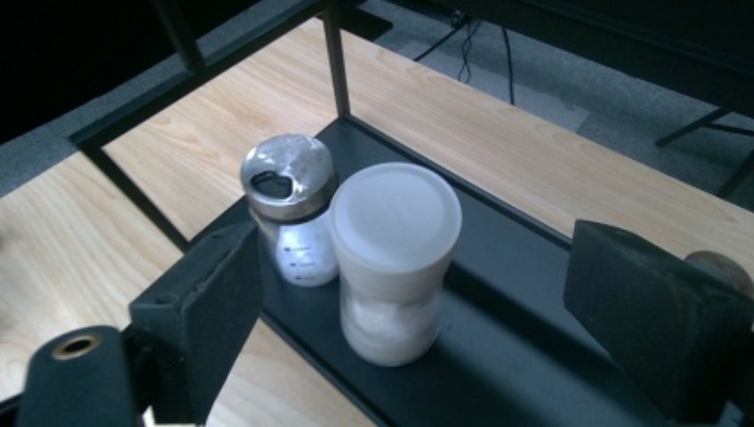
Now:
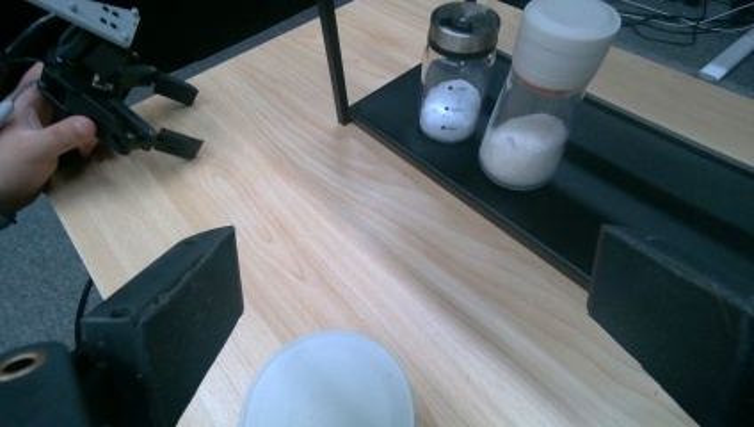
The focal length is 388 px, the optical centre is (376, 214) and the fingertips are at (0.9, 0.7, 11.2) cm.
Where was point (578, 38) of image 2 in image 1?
[408, 270]
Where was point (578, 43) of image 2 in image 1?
[407, 274]
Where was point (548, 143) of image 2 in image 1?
[411, 332]
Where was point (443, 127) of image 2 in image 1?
[298, 277]
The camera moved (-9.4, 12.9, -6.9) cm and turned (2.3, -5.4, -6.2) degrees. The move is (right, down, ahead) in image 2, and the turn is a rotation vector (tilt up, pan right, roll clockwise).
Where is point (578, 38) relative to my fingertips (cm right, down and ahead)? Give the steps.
Same point in image 1: (408, 270)
Lens distortion: small
Corrected for the turn = (408, 270) rotated by (-2.3, 5.4, 6.2) degrees = (438, 292)
Parallax in y = 292 - 38 = 254 px
Pixels from centre = 292 - 214 = 78 px
Depth = (focal length × move down - pixels from centre × move ahead) / parallax = (388 × 12.9 - 78 × (-6.9)) / 254 = (5005.2 - (-538.2)) / 254 = 5543.4 / 254 = 21.8 cm
Right of the camera = (x - centre x) × depth / focal length = (578 - 376) × 21.8 / 388 = 11.3 cm
Down from the camera = (y - centre y) × depth / focal length = (38 - 214) × 21.8 / 388 = -9.9 cm
Offset = (right, down, depth) - fingertips = (11.3, -9.9, 21.8) - (0.9, 0.7, 11.2) = (10.4, -10.6, 10.6) cm
If I closed now, would that point be between the fingertips? no
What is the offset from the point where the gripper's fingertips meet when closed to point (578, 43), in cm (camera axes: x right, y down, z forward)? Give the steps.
Same point in image 1: (407, 274)
Lens distortion: small
Corrected for the turn = (407, 274) rotated by (-2.3, 5.4, 6.2) degrees = (437, 296)
Parallax in y = 296 - 43 = 253 px
Pixels from centre = 296 - 214 = 82 px
Depth = (focal length × move down - pixels from centre × move ahead) / parallax = (388 × 12.9 - 82 × (-6.9)) / 253 = (5005.2 - (-565.8)) / 253 = 5571 / 253 = 22.0 cm
Right of the camera = (x - centre x) × depth / focal length = (578 - 376) × 22.0 / 388 = 11.5 cm
Down from the camera = (y - centre y) × depth / focal length = (43 - 214) × 22.0 / 388 = -9.7 cm
Offset = (right, down, depth) - fingertips = (11.5, -9.7, 22.0) - (0.9, 0.7, 11.2) = (10.6, -10.4, 10.8) cm
If I closed now, would that point be between the fingertips? no
